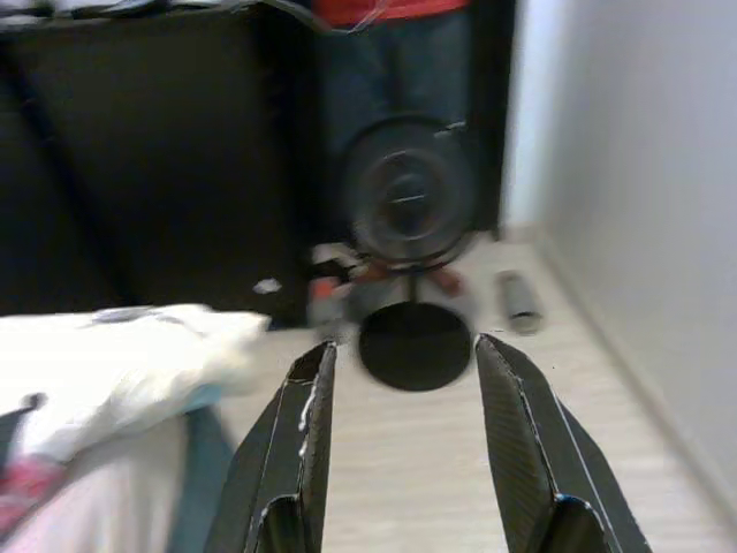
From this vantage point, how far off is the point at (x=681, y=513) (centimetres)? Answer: I'd estimate 89.1 cm.
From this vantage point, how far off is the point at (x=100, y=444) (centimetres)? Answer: I'd estimate 53.8 cm.
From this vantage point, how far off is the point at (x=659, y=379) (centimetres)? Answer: I'd estimate 100.1 cm.
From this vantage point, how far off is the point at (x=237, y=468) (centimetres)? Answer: I'd estimate 7.5 cm.
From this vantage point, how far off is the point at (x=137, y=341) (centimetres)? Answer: I'd estimate 54.6 cm.
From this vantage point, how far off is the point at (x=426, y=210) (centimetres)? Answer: I'd estimate 101.6 cm.
